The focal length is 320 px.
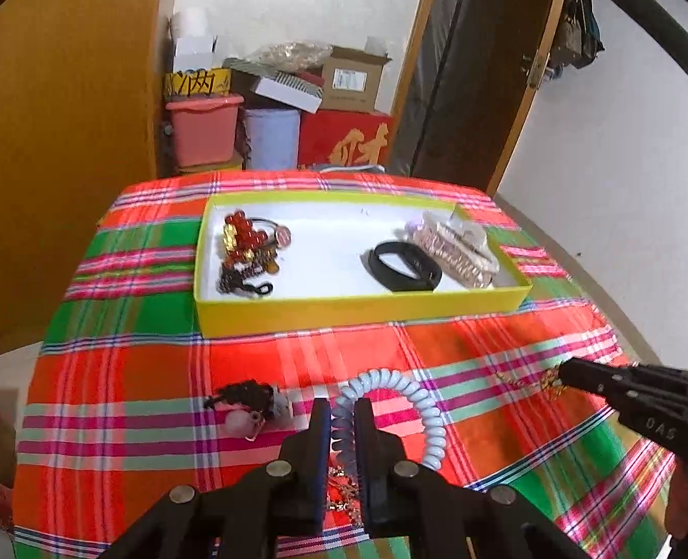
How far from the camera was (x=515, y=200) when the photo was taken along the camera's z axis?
1.847m

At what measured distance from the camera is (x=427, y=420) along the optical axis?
0.122 meters

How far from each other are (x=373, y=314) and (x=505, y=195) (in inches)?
82.85

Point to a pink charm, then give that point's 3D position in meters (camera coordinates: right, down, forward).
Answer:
(239,423), at (-0.054, 0.072, 0.142)

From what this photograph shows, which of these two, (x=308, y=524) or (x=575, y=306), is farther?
(x=575, y=306)

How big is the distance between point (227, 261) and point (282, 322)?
7.3 centimetres

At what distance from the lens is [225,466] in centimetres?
13.2

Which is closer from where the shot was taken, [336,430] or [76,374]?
[336,430]

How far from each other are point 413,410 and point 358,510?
72mm

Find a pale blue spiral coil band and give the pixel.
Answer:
(420, 402)

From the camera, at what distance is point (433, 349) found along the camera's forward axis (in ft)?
0.722

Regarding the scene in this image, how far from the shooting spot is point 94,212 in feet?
1.754

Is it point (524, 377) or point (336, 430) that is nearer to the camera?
point (336, 430)

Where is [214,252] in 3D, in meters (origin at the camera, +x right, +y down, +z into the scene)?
(-0.111, -0.025, 0.256)

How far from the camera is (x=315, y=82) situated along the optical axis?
2.969 ft

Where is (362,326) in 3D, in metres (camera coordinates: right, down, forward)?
(0.013, 0.034, 0.224)

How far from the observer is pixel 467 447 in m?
0.163

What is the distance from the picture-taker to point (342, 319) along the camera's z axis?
214 millimetres

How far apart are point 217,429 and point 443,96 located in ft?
6.621
